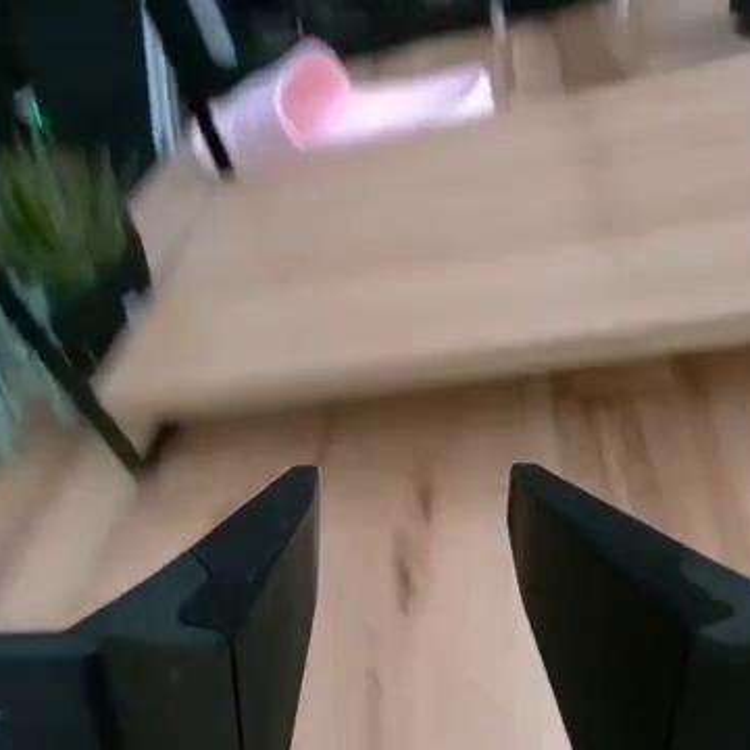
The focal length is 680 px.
Question: If I crop a thin strip at a time from the left side, which of the pink slide near (346, 94) or the plank near (553, 253) stays in the picture longer?
Answer: the plank

Question: Pulled directly away from the camera, would the plank near (553, 253) lead the way ahead of the pink slide near (346, 94)?
Answer: no

Question: Would a person facing the camera see the plank near (553, 253) to the right of the pink slide near (346, 94)?
Answer: no

Question: Turn the image a quarter turn anticlockwise: which of the plank near (553, 253) or the pink slide near (346, 94) is then nearer the left-hand edge?
Answer: the pink slide

